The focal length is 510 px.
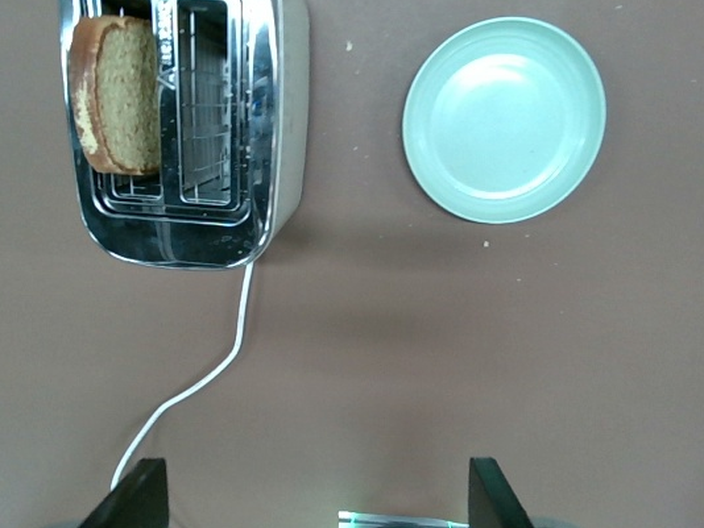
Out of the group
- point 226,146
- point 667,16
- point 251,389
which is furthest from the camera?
point 251,389

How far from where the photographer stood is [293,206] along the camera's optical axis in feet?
1.664

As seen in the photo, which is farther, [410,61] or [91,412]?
[91,412]

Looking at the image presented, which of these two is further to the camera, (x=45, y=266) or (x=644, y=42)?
(x=45, y=266)

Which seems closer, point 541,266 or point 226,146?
point 226,146

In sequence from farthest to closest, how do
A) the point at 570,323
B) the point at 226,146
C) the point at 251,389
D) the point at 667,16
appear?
the point at 251,389 > the point at 570,323 > the point at 667,16 > the point at 226,146

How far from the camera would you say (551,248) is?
1.867 feet

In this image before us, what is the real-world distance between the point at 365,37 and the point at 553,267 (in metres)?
0.321

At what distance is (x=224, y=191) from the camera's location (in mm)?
388

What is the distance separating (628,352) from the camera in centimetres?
60.2

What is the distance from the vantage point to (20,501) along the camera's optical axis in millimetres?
701

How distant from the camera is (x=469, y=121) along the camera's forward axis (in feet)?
1.728

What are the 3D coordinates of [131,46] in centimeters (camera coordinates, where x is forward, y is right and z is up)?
(35.1, -15.1, 14.9)

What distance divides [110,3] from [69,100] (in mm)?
76

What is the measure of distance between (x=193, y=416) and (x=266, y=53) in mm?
475

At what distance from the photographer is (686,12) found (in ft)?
1.633

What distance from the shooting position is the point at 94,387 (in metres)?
0.642

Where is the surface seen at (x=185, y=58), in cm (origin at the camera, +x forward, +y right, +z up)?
(36.6, -11.9, 14.7)

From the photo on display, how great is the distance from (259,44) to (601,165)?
38.3cm

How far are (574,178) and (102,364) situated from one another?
0.591 m

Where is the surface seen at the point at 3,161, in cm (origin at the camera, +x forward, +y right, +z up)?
(56.2, -38.5, 11.3)

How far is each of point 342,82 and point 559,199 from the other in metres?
0.254

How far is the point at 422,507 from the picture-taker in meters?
0.677
